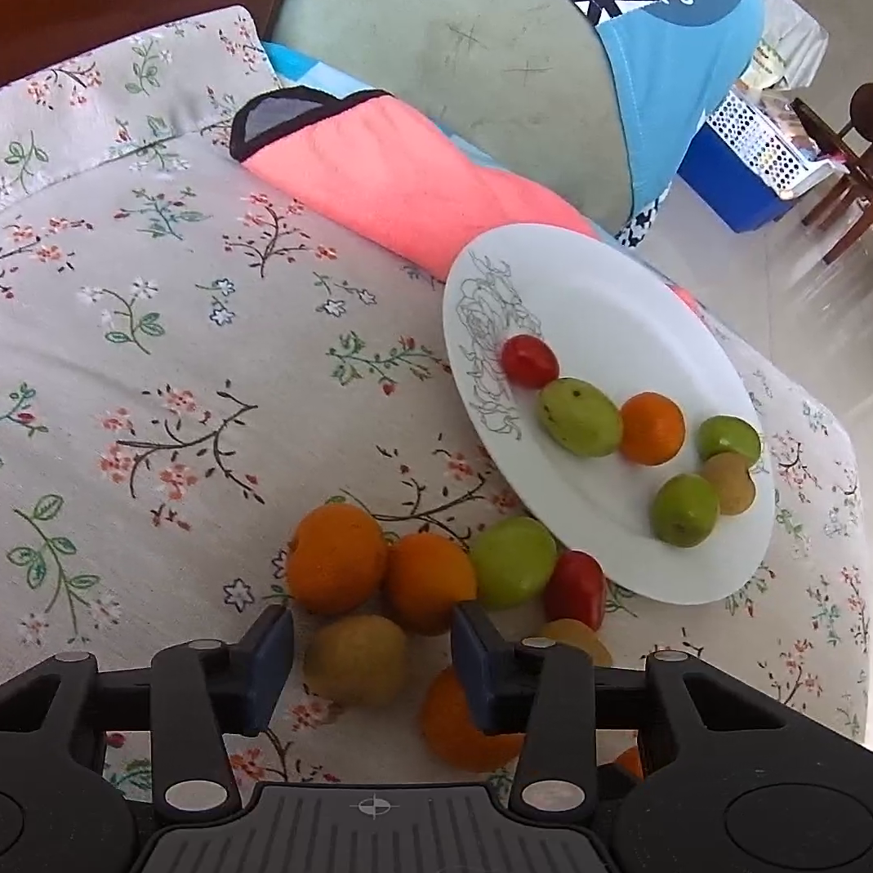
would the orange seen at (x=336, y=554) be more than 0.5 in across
Yep.
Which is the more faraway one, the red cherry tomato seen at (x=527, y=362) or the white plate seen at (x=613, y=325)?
The white plate, it's more distant.
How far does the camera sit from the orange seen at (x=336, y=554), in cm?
About 16.5 cm from the camera.
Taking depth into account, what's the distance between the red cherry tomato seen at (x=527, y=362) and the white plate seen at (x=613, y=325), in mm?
About 95 mm, straight-line.
